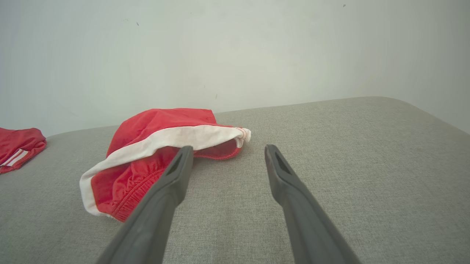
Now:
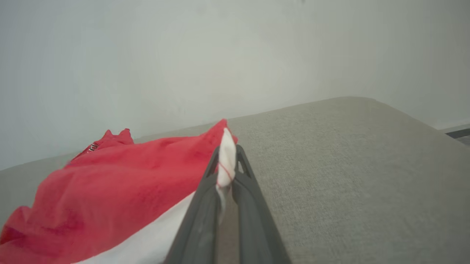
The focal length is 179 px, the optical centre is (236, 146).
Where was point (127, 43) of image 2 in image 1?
[177, 32]
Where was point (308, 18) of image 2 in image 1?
[345, 20]
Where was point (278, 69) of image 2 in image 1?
[311, 66]
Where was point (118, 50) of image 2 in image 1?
[168, 37]
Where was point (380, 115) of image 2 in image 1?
[408, 112]
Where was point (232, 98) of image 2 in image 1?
[265, 89]
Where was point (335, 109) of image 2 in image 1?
[365, 104]
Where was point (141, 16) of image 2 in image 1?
[193, 8]
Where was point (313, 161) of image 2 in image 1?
[348, 140]
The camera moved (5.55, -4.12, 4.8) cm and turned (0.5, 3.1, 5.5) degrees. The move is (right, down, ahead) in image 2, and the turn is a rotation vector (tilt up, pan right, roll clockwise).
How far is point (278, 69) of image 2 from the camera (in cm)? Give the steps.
In image 1: (311, 66)
Lens distortion: small
With the camera's turn undone = (311, 66) rotated by (-0.5, -3.1, -5.5) degrees = (292, 63)
Parallax in x = 292 − 278 = 14 px
Pixels from centre = 292 − 236 = 56 px
Depth = (focal length × move right − pixels from centre × move ahead) ÷ parallax = (179 × 5.55 − 56 × 4.8) ÷ 14 = (993.45 − 268.8) ÷ 14 = 724.65 ÷ 14 = 51.8 cm
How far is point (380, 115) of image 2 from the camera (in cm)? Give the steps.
In image 1: (408, 112)
Lens distortion: too large to triangulate
Depth by eye ≈ 31.5 cm
